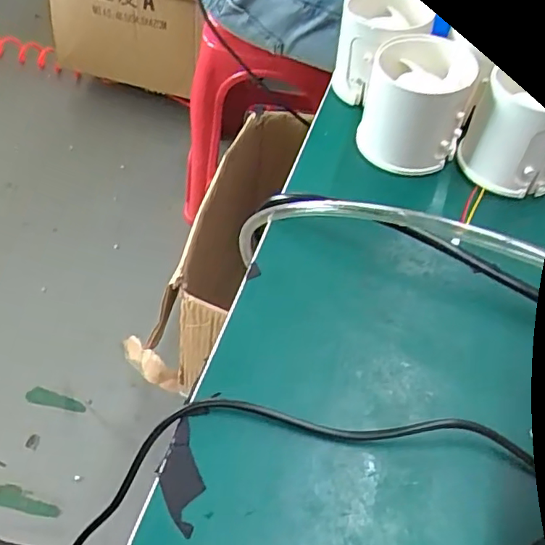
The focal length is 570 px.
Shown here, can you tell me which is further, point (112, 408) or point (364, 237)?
point (112, 408)

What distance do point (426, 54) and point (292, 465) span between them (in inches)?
9.10

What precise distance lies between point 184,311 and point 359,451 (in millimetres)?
439

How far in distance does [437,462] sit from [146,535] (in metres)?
0.109

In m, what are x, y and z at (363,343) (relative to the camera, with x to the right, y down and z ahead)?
(0.043, 0.034, 0.270)

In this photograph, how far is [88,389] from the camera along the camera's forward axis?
101.4 cm

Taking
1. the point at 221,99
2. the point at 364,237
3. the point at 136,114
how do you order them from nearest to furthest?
the point at 364,237, the point at 221,99, the point at 136,114

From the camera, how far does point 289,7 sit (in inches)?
32.82

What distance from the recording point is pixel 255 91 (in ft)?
3.465

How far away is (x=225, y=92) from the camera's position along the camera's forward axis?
3.579ft

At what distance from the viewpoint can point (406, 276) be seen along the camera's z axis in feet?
0.905

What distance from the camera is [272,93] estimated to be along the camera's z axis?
3.463 feet

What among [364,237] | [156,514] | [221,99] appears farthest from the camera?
[221,99]

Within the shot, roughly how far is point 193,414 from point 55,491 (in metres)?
0.798

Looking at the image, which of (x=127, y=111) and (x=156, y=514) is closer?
(x=156, y=514)

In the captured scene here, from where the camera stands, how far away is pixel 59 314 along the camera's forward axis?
47.92 inches

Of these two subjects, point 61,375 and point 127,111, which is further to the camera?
point 127,111

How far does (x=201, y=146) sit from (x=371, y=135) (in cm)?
100.1

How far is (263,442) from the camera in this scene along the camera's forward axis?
219mm

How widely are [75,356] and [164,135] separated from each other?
605mm

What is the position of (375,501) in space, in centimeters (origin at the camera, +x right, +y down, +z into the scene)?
(3.7, 8.2, 20.5)

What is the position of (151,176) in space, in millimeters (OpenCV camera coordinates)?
(-302, -239, 1417)

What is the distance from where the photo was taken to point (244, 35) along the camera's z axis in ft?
3.032
